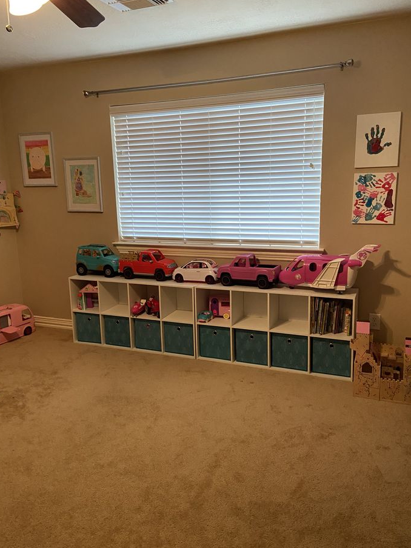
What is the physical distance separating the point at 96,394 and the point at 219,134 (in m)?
2.14

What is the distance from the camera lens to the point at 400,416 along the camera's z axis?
259 cm

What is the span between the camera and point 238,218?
3.55 m

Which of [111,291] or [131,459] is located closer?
[131,459]

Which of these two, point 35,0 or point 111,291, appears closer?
point 35,0

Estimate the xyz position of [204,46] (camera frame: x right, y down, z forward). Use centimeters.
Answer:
(-1, -172, 335)

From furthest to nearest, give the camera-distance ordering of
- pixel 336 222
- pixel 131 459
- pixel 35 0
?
pixel 336 222
pixel 131 459
pixel 35 0

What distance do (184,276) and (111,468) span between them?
1.64 meters

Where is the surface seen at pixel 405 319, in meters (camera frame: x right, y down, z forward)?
(1.43, 0.33, 3.16)

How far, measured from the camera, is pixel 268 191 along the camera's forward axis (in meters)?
3.41

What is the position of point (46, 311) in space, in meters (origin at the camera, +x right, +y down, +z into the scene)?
(-1.59, 0.38, 4.41)

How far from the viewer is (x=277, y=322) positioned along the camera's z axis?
11.2 ft

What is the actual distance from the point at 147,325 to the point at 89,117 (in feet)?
6.12

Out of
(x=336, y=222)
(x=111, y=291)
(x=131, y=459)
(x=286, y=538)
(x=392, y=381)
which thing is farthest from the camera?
(x=111, y=291)

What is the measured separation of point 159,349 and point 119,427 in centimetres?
109

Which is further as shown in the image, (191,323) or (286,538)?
(191,323)

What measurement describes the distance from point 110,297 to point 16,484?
1.95 metres

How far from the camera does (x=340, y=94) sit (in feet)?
10.1

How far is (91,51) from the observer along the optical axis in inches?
137

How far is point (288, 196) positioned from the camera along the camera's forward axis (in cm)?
337

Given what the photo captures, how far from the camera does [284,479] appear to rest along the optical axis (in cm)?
207

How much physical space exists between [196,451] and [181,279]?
4.89ft

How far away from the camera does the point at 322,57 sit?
3.06 meters
